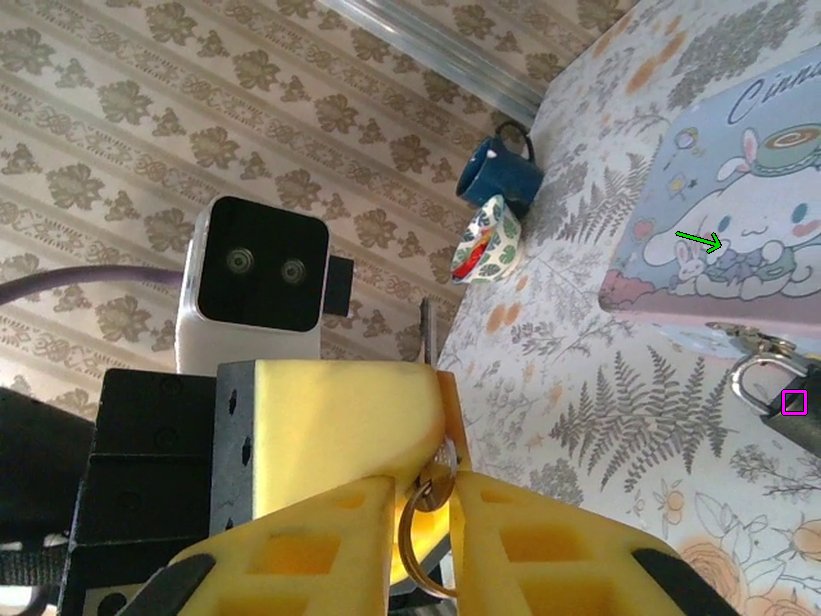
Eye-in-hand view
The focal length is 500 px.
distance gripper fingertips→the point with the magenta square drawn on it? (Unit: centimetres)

19.2

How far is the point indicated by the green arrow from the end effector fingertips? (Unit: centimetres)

19.5

